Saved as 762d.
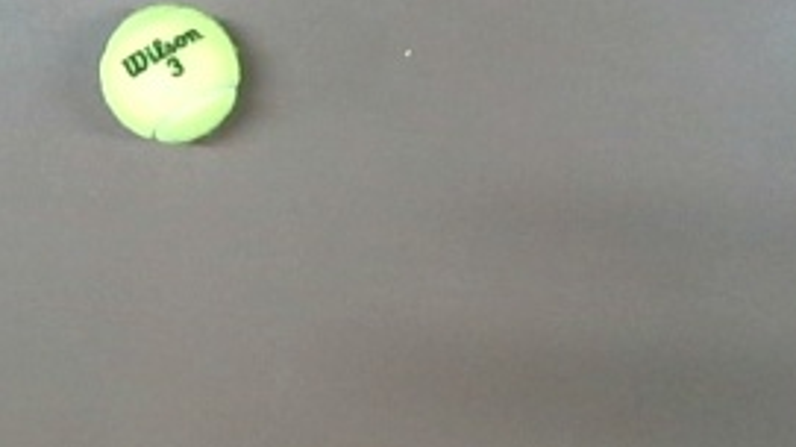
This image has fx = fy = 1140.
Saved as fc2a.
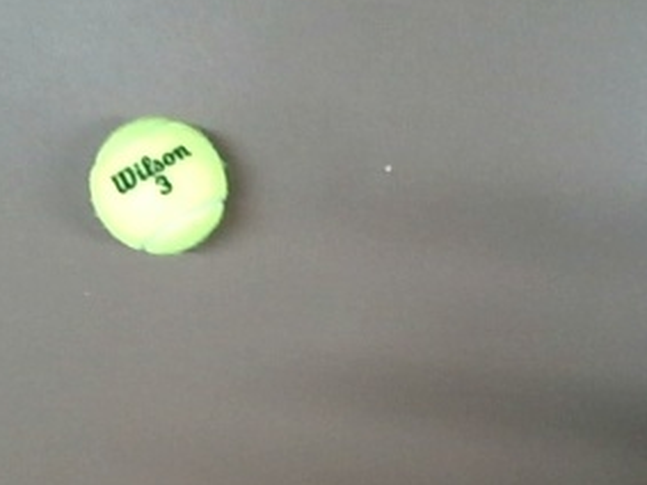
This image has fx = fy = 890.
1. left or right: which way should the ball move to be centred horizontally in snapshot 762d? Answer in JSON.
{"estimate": "right"}
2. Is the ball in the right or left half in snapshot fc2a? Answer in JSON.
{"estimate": "left"}
